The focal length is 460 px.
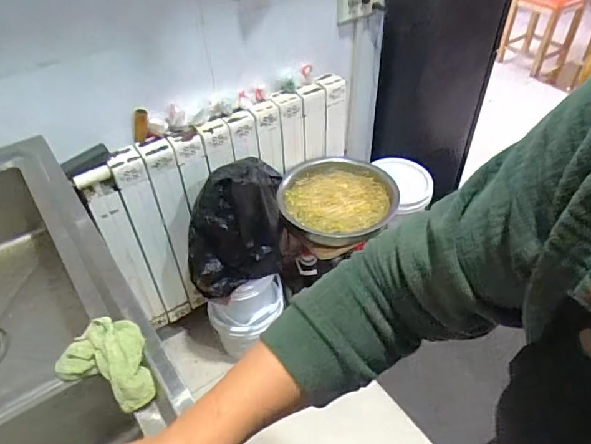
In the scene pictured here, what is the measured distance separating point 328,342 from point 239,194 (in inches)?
29.87

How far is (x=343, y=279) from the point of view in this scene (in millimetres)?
410

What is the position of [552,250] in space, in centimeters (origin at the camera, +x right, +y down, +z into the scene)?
(13.9, 1.6, 24.9)

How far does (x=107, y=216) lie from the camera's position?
1153mm

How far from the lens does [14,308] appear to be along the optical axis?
35.89 inches

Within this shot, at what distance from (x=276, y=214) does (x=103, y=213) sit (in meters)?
0.434

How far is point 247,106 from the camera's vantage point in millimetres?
1282

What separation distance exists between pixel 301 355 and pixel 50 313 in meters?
0.710

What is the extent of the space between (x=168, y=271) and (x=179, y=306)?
0.181 meters

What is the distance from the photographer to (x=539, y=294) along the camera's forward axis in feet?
0.859

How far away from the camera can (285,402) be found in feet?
1.271

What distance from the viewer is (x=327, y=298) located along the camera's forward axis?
40.7 centimetres

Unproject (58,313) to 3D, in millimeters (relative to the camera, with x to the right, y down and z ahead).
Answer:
(-464, 180, 904)

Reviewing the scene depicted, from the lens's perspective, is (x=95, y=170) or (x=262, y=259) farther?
(x=262, y=259)

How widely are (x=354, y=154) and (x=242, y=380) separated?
5.546ft

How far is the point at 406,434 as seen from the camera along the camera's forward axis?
4.360 ft

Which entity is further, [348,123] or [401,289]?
[348,123]

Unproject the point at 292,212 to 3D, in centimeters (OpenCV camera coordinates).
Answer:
(-1.0, -2.6, 131.8)

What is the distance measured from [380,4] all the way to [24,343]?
1.309 meters

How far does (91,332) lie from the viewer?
62.5cm

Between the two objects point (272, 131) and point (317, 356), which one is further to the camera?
point (272, 131)

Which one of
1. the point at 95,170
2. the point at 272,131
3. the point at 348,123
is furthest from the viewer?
the point at 348,123

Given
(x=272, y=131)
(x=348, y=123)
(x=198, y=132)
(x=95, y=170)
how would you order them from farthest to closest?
1. (x=348, y=123)
2. (x=272, y=131)
3. (x=198, y=132)
4. (x=95, y=170)
